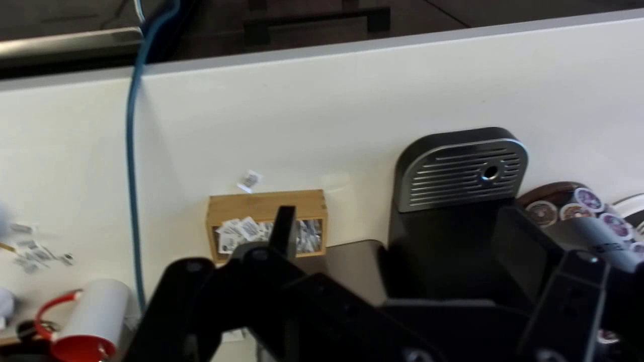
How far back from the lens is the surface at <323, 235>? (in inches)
22.3

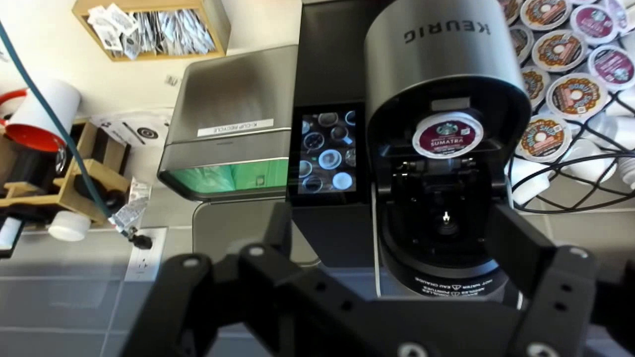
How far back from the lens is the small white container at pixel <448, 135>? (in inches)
10.7

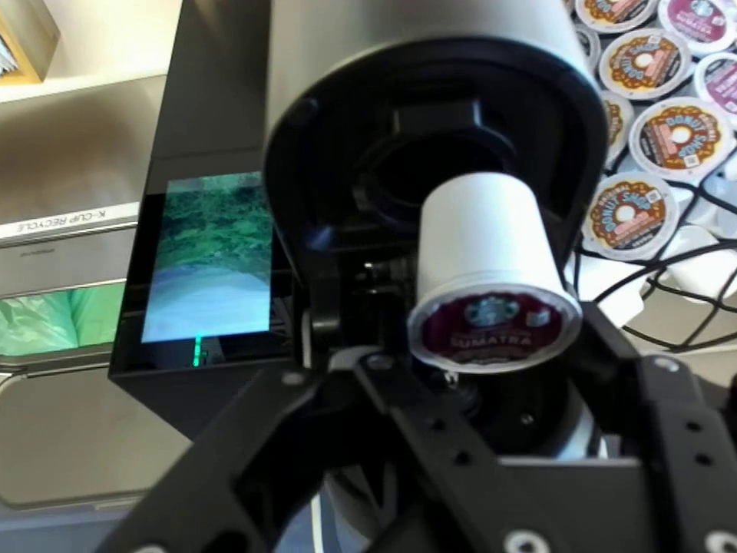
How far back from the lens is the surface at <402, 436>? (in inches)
3.7

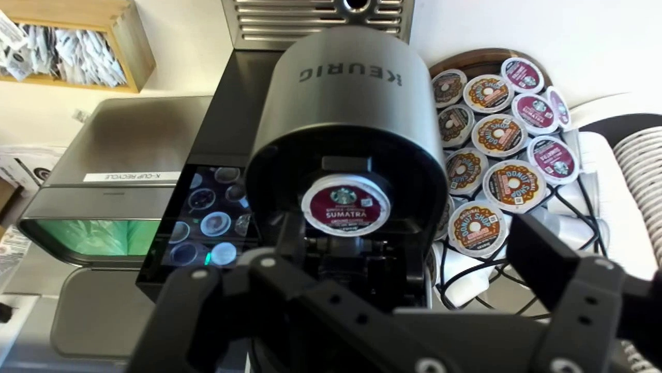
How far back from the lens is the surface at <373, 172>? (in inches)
8.1

